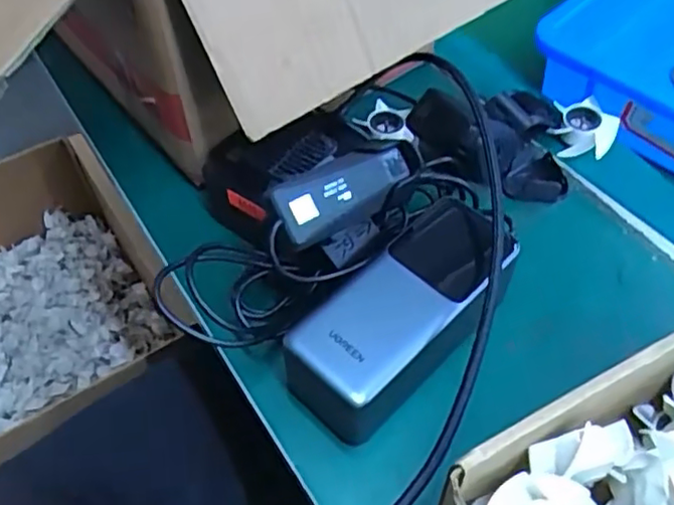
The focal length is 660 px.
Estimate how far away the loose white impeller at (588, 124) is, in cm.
44.0
